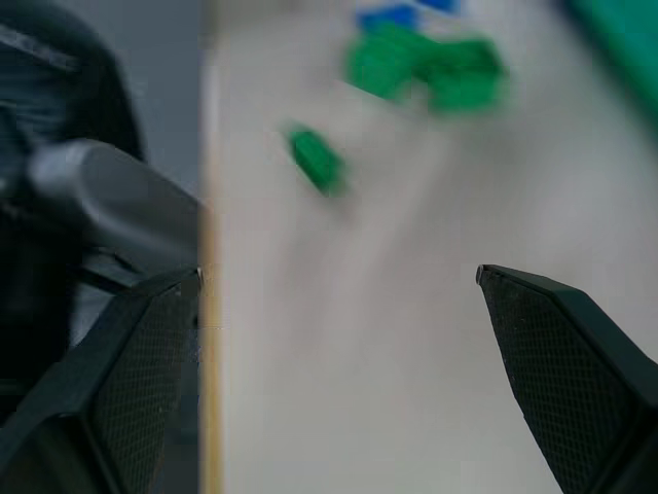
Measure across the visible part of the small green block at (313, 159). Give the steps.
True size ≈ 1.6 cm
Edges: (301, 170), (329, 147)
Size in pixels = √((329 − 301)² + (170 − 147)²) = 36 px
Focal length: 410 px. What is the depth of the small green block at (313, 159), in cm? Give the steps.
Depth = focal length × true size ÷ size in pixels = 410 × 1.6 ÷ 36 = 18.2 cm
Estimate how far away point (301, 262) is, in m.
0.169
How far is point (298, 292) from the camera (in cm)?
16.3
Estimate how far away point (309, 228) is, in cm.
17.5
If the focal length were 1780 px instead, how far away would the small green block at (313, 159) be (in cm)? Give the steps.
Depth = focal length × true size ÷ size in pixels = 1780 × 1.6 ÷ 36 = 79.1 cm
